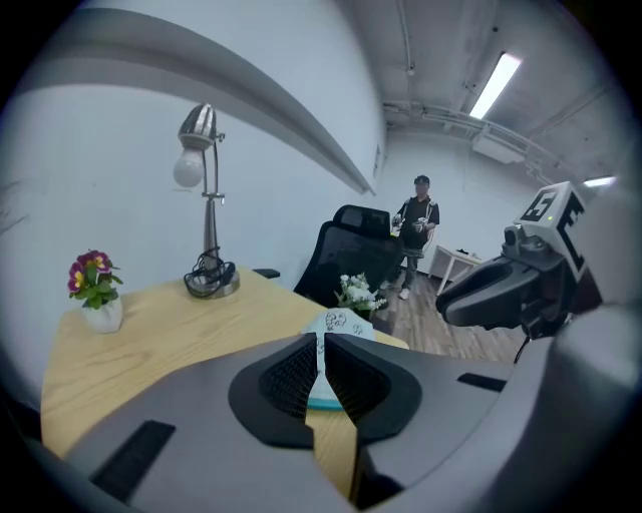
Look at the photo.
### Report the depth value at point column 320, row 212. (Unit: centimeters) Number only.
144.1

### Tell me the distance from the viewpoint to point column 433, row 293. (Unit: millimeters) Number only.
2271

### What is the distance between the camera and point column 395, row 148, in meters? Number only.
2.716

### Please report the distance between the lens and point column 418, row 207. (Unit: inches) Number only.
66.4

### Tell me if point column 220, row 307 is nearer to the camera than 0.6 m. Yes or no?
yes

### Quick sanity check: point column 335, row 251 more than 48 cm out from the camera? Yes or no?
yes

